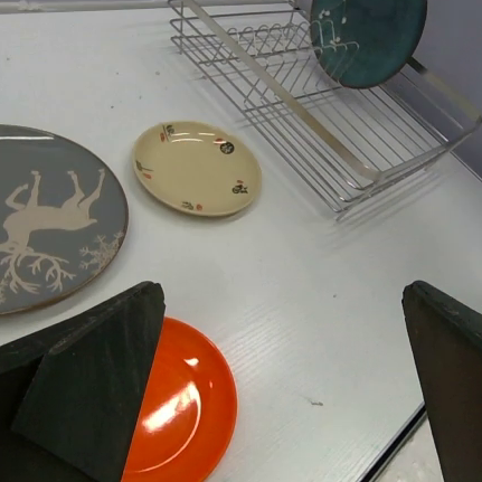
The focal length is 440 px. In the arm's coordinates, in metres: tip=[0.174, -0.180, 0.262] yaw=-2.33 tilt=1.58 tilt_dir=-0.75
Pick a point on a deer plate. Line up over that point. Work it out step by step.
Deer plate: at (18, 217)
Where the gripper would land: (175, 460)
Gap right in the picture ≈ -0.178 m
Gap up in the picture ≈ 0.187 m
Picture right, in the arm's axes = (cos(yaw), sin(yaw)) = (cos(-2.33), sin(-2.33)) = (-0.688, -0.725)
Picture up, in the arm's axes = (-sin(yaw), cos(yaw)) = (0.725, -0.688)
Move = gap right * picture right + gap up * picture up = -0.178 * (-0.688, -0.725) + 0.187 * (0.725, -0.688) = (0.258, 0.000) m
Target = tip + move = (0.174, -0.180) + (0.258, 0.000) = (0.432, -0.180) m
Distance to move = sqrt(0.258^2 + 0.000^2) = 0.258 m
Lined up already (within 0.02 m)? 0.258 >= 0.02, so no
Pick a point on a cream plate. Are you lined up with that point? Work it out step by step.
Cream plate: at (198, 169)
Where the gripper would land: (175, 460)
Gap right in the picture ≈ -0.030 m (measured parallel to the ground, though from here the point appears right of the landing spot)
Gap up in the picture ≈ 0.318 m
Picture right, in the arm's axes = (cos(yaw), sin(yaw)) = (cos(-2.33), sin(-2.33)) = (-0.688, -0.725)
Picture up, in the arm's axes = (-sin(yaw), cos(yaw)) = (0.725, -0.688)
Move = gap right * picture right + gap up * picture up = -0.030 * (-0.688, -0.725) + 0.318 * (0.725, -0.688) = (0.251, -0.197) m
Target = tip + move = (0.174, -0.180) + (0.251, -0.197) = (0.425, -0.377) m
Distance to move = sqrt(0.251^2 + (-0.197)^2) = 0.319 m
Lined up (within 0.02 m)? 0.319 >= 0.02, so no
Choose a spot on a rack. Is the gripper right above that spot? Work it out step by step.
Rack: at (276, 88)
Where the gripper would land: (175, 460)
Gap right in the picture ≈ 0.034 m
Gap up in the picture ≈ 0.377 m
Picture right, in the arm's axes = (cos(yaw), sin(yaw)) = (cos(-2.33), sin(-2.33)) = (-0.688, -0.725)
Picture up, in the arm's axes = (-sin(yaw), cos(yaw)) = (0.725, -0.688)
Move = gap right * picture right + gap up * picture up = 0.034 * (-0.688, -0.725) + 0.377 * (0.725, -0.688) = (0.250, -0.284) m
Target = tip + move = (0.174, -0.180) + (0.250, -0.284) = (0.424, -0.464) m
Distance to move = sqrt(0.250^2 + (-0.284)^2) = 0.378 m
Lined up (within 0.02 m)? 0.378 >= 0.02, so no
